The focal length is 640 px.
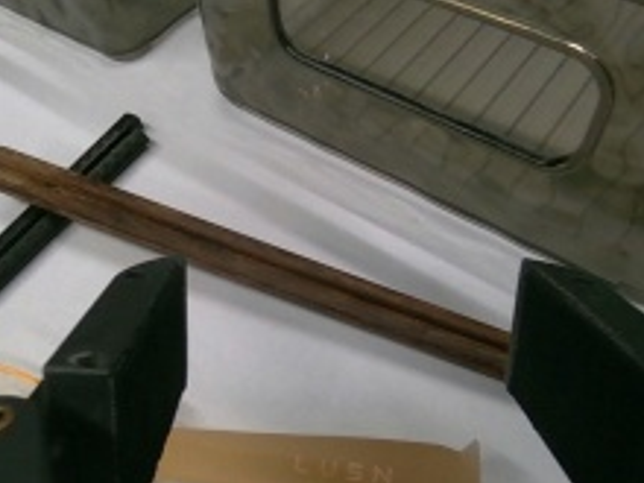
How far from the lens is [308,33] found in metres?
0.163

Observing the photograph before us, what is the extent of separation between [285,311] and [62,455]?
9.8 cm

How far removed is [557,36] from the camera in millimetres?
123

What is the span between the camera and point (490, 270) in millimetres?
168

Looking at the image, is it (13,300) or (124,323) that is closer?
(124,323)

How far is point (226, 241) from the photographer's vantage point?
0.165m

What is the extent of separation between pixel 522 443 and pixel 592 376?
6.9 centimetres

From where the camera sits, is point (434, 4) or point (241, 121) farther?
point (241, 121)

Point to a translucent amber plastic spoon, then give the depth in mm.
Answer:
(311,475), 128 mm

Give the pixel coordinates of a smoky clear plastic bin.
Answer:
(545, 65)

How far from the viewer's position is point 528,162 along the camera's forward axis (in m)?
0.148

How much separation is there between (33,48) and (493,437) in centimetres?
20.9

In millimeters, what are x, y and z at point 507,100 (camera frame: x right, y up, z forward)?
(40, 30, 140)

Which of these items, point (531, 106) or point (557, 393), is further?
point (531, 106)

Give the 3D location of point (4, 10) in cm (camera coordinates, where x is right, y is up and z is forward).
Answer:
(-12.8, 9.3, 25.1)

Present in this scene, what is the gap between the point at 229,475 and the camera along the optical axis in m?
0.131

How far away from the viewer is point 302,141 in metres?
0.200

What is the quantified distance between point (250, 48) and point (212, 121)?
0.034 m

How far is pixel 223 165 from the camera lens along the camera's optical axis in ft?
0.642
